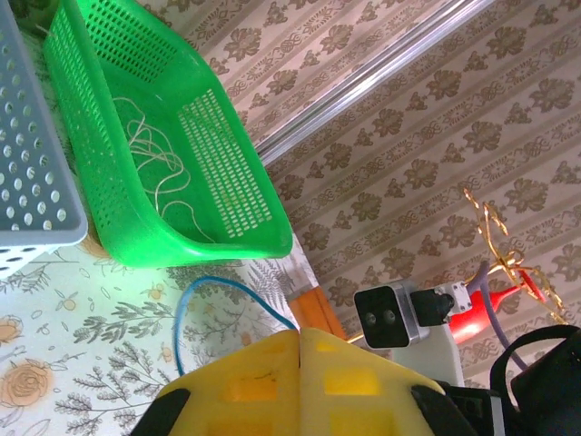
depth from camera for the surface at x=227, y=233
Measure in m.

0.512 meters.

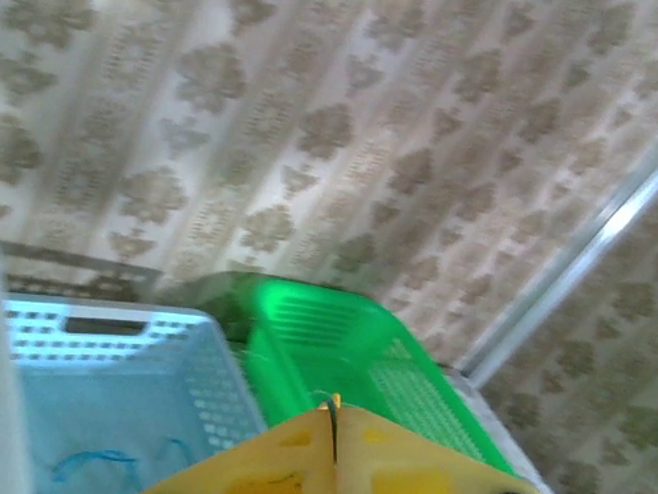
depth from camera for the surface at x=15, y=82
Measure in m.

0.416 meters.

